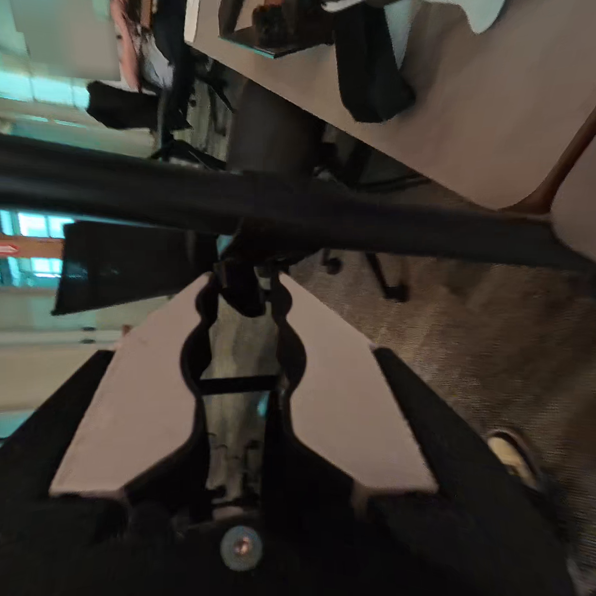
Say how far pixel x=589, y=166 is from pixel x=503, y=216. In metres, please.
approximately 0.046 metres
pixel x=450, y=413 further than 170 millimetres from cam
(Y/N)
N
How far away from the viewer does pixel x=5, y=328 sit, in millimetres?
approximately 4020 millimetres
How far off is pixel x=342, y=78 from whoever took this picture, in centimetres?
approximately 27.6 centimetres
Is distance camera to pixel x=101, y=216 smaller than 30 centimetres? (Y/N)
Y
